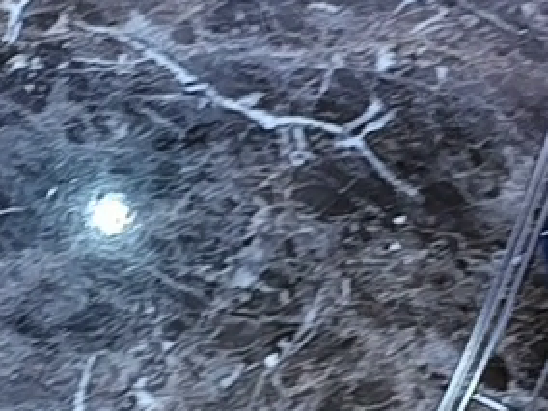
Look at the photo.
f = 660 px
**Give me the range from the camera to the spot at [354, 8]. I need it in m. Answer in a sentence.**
Its depth is about 0.36 m.

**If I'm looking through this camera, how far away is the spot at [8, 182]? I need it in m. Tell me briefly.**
0.37 m.

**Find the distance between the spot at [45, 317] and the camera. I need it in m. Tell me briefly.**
0.34 m.

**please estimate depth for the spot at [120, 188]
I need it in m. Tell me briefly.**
About 0.35 m from the camera.

